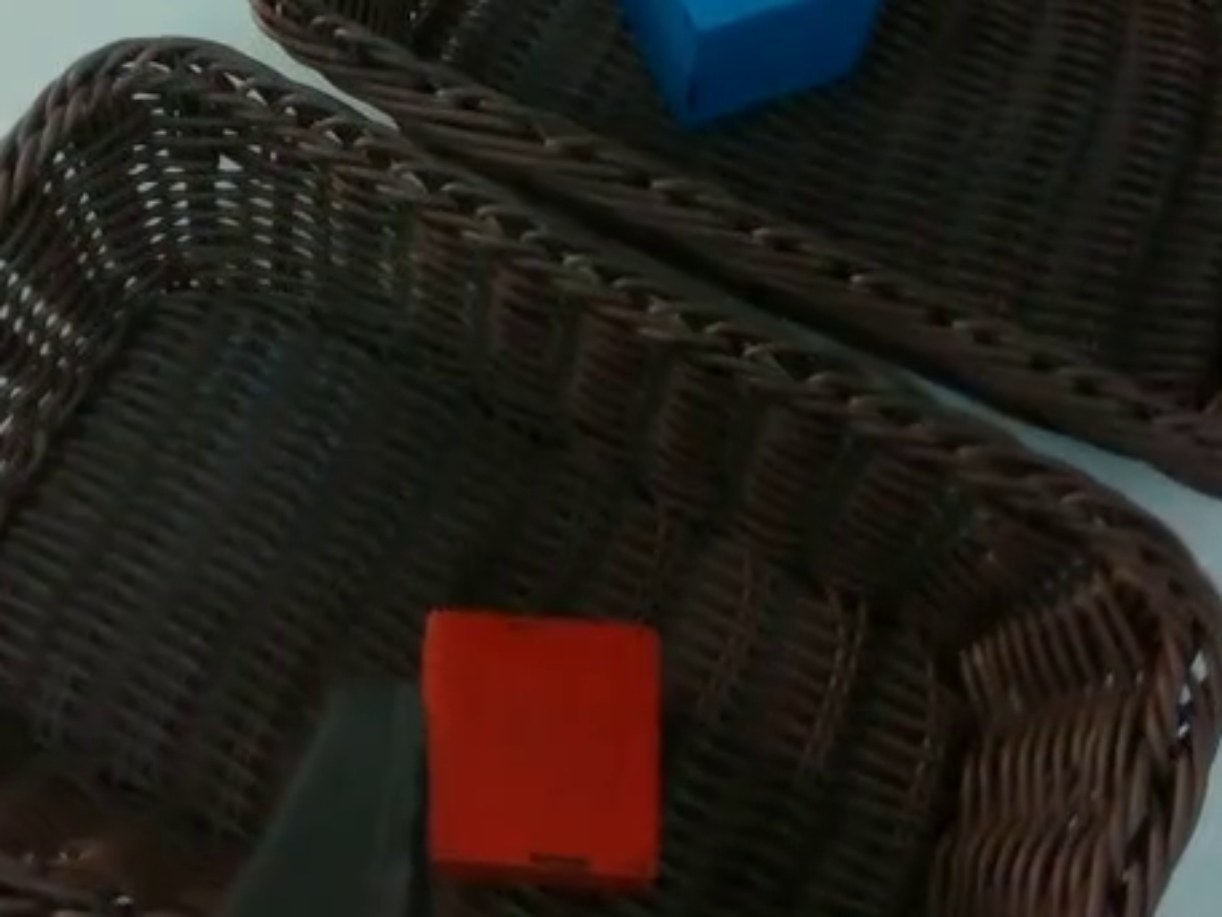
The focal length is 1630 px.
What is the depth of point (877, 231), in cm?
42.2
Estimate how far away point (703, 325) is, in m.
0.366
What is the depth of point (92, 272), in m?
0.413
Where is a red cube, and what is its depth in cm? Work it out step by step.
Pixel: (545, 703)
Opposite edges: (542, 620), (542, 883)
Size in the image = 883 − 620 = 263 px
Real size ≈ 5.2 cm
Depth = focal length × real size ÷ size in the image = 1630 × 5.2 ÷ 263 = 32.2 cm
